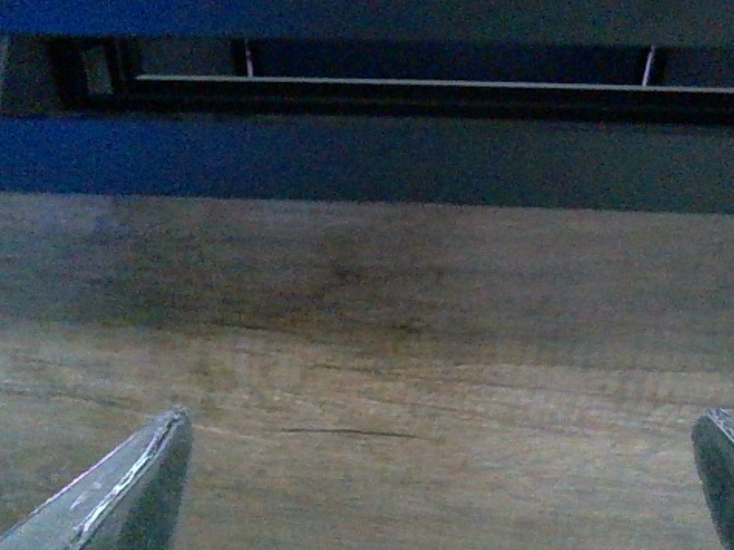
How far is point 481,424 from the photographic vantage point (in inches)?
10.37

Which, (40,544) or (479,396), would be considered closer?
(40,544)

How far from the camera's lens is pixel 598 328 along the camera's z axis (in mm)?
238

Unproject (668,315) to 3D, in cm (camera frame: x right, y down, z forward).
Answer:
(11.7, 1.6, 23.3)

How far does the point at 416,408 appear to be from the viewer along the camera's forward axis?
262mm

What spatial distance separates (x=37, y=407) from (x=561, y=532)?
0.825 ft

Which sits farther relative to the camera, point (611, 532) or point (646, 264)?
point (611, 532)

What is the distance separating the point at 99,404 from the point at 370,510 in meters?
0.135

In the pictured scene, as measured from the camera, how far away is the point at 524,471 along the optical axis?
274mm

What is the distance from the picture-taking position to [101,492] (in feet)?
0.253

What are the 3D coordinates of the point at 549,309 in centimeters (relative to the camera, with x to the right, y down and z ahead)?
(7.1, 1.4, 23.7)

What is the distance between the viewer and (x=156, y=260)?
245 mm

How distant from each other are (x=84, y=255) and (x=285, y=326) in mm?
84

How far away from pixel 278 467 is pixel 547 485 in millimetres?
124

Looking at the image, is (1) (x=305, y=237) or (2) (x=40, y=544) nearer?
(2) (x=40, y=544)

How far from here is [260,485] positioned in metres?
0.291

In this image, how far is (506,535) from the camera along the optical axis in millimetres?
294
